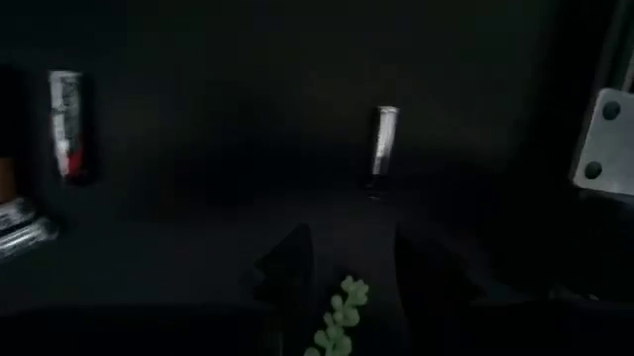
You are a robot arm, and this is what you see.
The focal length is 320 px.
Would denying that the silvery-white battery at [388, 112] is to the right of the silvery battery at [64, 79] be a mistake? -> Yes.
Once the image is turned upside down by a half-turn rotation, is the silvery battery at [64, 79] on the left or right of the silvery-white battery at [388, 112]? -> Right.
